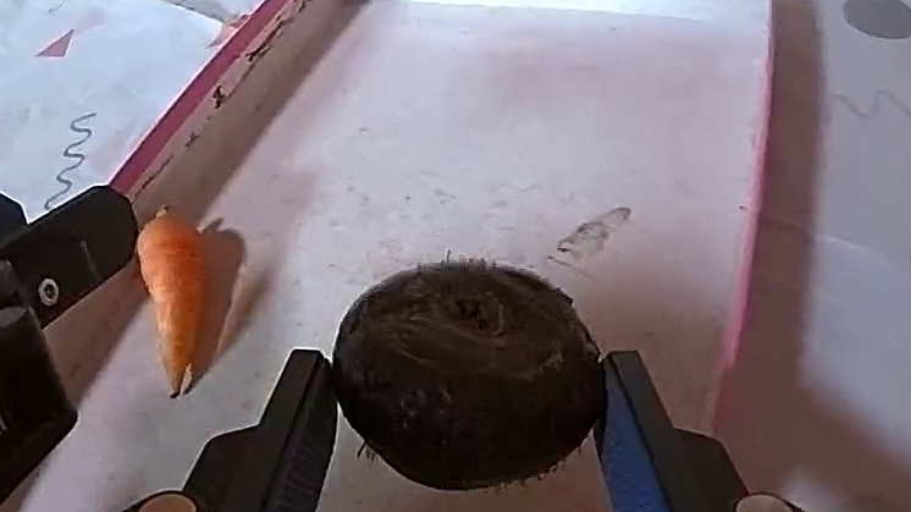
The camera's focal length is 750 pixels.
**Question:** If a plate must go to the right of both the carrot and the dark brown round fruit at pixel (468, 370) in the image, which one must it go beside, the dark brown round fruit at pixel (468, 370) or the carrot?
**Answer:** the dark brown round fruit

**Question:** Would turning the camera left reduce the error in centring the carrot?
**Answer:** yes

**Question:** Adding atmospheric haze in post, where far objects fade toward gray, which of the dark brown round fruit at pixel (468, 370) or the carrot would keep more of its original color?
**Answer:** the dark brown round fruit

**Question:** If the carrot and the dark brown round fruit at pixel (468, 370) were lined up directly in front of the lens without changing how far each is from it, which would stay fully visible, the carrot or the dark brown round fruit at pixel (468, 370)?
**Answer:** the dark brown round fruit

